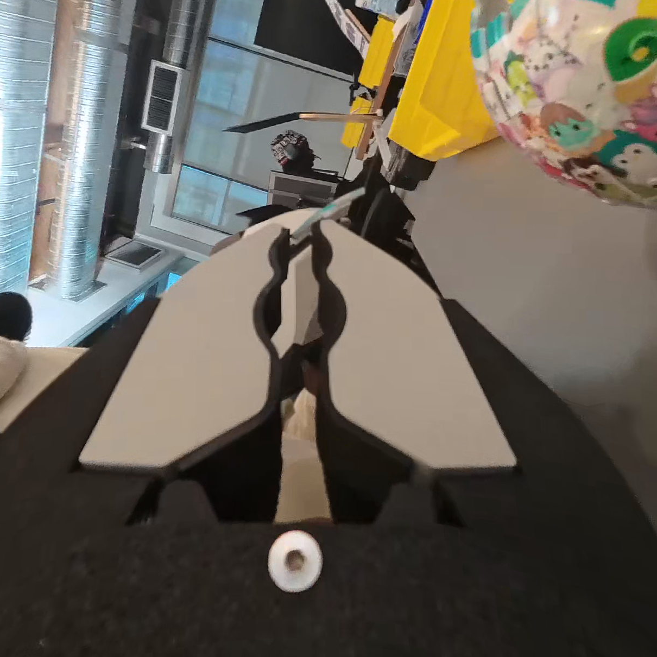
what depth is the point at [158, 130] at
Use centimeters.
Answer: approx. 418.7 cm
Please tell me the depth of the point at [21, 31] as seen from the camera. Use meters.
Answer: approx. 2.159 m
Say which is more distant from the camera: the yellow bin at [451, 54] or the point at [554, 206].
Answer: the yellow bin at [451, 54]
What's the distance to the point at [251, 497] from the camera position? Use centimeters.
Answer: approx. 18.0 cm
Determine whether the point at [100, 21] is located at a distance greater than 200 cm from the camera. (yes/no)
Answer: yes
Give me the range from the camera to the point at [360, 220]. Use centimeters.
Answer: approx. 184.8 cm
